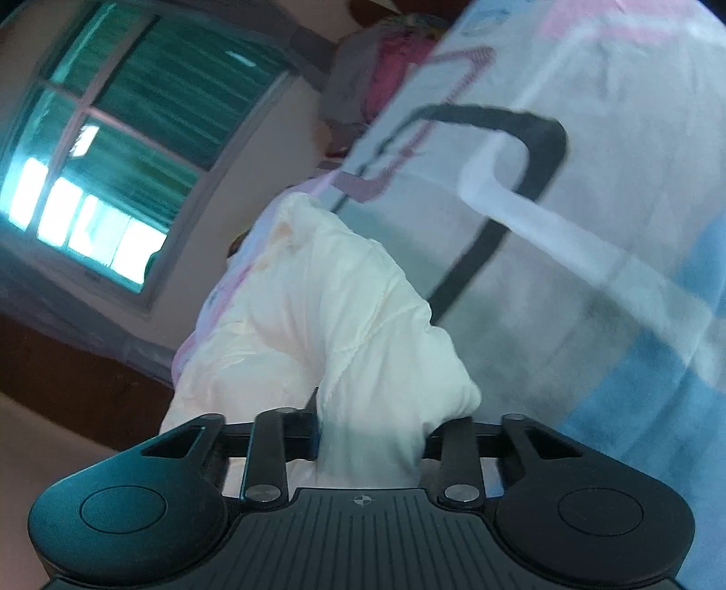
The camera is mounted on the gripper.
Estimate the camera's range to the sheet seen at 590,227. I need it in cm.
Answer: 14.8 centimetres
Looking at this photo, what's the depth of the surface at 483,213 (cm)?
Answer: 21.9 centimetres
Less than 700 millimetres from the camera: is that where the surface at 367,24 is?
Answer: nope
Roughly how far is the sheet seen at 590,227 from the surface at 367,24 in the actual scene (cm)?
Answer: 181.1 centimetres
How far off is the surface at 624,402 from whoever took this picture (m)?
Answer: 0.108 metres
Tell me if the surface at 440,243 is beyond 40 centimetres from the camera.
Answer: nope
